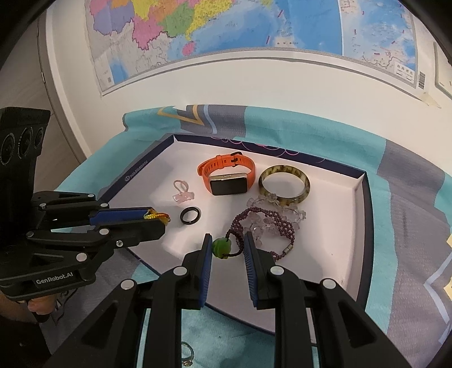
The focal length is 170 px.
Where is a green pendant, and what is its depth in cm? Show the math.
Position in the image: (222, 244)
Endpoints: (220, 258), (222, 237)
Apparent size = sqrt((222 - 220)^2 + (258 - 237)^2) = 21 px
Real size: about 1.5 cm
Distance = focal length * real size / apparent size = 170 * 1.5 / 21 = 12.1 cm
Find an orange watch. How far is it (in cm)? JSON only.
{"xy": [229, 183], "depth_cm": 18.9}
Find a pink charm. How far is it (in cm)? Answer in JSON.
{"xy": [184, 196], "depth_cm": 20.8}
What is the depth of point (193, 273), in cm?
7.9
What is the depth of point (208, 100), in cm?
32.2
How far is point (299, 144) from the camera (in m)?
0.267
